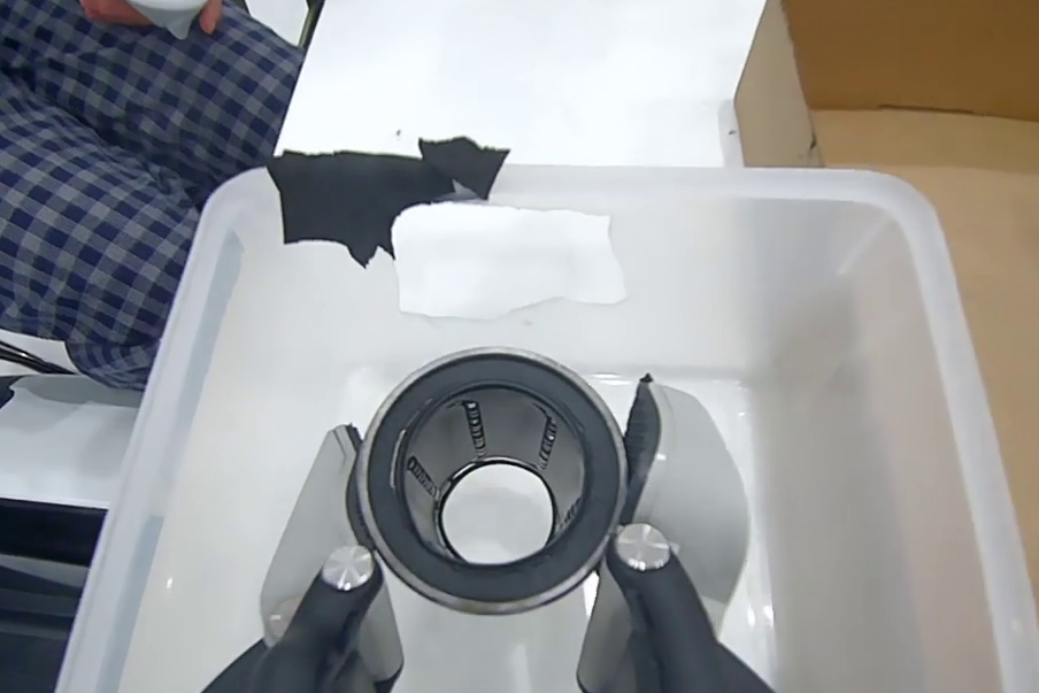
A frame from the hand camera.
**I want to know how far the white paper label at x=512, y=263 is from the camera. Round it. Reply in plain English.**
Relative to the camera, the white paper label at x=512, y=263 sits at a depth of 17 centimetres.

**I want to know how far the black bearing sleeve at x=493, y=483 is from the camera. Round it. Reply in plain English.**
Relative to the camera, the black bearing sleeve at x=493, y=483 sits at a depth of 22 centimetres.

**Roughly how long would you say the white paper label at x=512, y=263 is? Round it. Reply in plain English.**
The real-world length of the white paper label at x=512, y=263 comes to approximately 7 centimetres.

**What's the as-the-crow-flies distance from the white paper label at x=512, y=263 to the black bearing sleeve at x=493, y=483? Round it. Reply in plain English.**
The direct distance between the white paper label at x=512, y=263 and the black bearing sleeve at x=493, y=483 works out to 9 centimetres.

